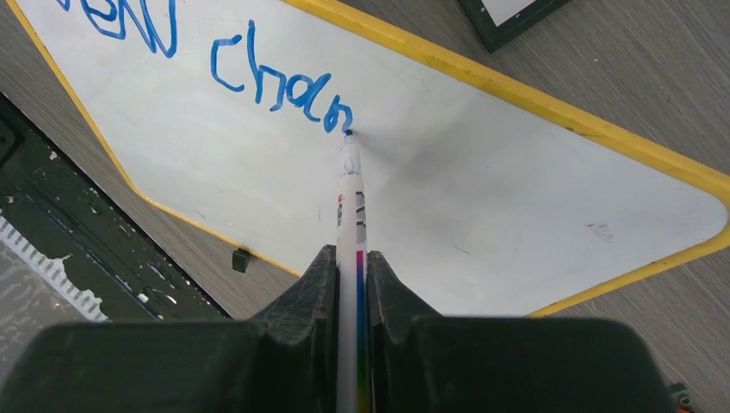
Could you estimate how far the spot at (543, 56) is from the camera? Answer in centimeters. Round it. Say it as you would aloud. thirty-three centimetres
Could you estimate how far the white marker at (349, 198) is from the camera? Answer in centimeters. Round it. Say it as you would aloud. fourteen centimetres
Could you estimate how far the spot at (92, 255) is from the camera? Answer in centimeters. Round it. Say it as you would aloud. forty-one centimetres
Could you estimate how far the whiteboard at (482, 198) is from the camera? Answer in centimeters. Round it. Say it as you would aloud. seventeen centimetres
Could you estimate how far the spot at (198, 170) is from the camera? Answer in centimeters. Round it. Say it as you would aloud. twenty-six centimetres
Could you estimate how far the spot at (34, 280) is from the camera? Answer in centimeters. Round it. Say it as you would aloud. forty-two centimetres
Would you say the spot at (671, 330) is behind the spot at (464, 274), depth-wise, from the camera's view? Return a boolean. true
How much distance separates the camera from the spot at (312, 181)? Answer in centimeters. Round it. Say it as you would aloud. twenty-two centimetres
